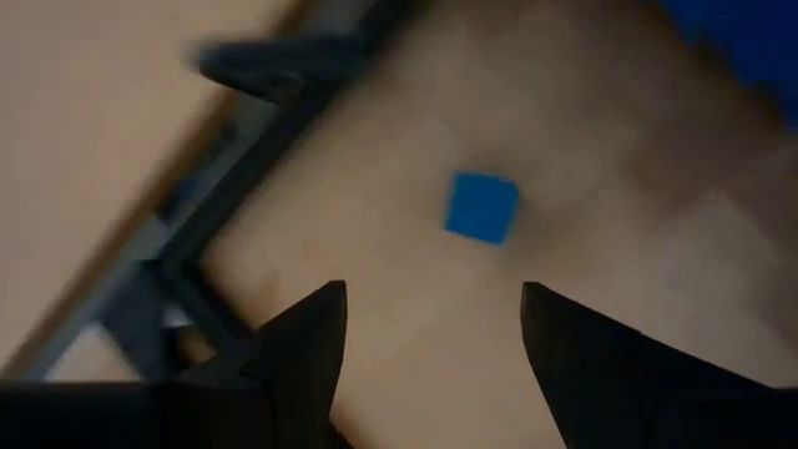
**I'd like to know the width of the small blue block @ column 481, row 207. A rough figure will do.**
Approximately 0.03 m.

